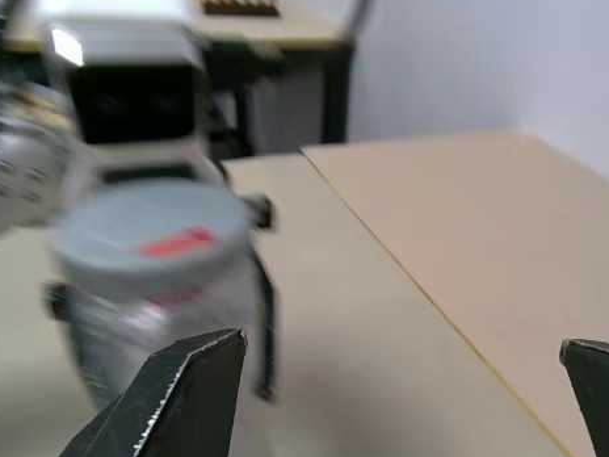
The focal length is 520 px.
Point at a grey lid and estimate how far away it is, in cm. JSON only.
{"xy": [147, 238], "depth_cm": 13.6}
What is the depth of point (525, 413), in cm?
38.8
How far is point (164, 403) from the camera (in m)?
0.066
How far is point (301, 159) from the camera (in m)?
0.726
